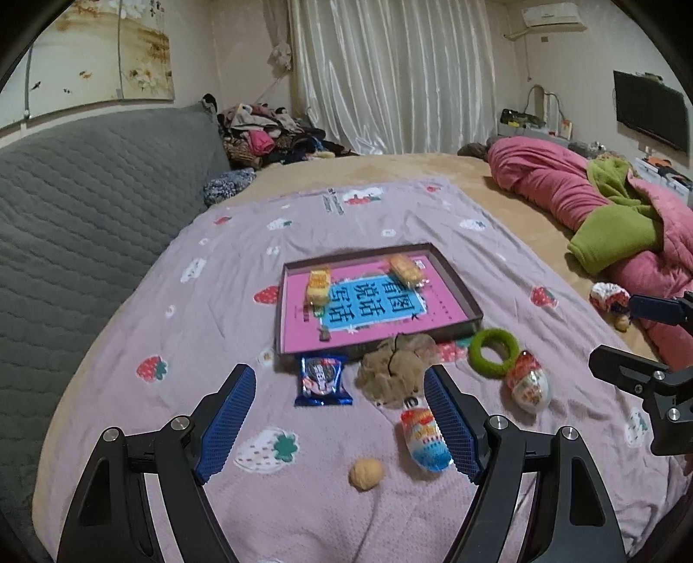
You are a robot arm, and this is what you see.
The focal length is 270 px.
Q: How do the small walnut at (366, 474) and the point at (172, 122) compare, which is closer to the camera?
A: The small walnut at (366, 474), by the look of it.
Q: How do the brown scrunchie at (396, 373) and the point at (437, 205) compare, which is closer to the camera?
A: The brown scrunchie at (396, 373), by the look of it.
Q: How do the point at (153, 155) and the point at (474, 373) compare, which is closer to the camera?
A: The point at (474, 373), by the look of it.
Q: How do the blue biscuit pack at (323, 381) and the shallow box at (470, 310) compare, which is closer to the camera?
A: The blue biscuit pack, by the look of it.
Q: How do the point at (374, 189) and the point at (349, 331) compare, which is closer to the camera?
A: The point at (349, 331), by the look of it.
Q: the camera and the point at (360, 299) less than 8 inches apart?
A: Nope
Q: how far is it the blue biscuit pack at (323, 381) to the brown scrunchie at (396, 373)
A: That's roughly 3.6 inches.
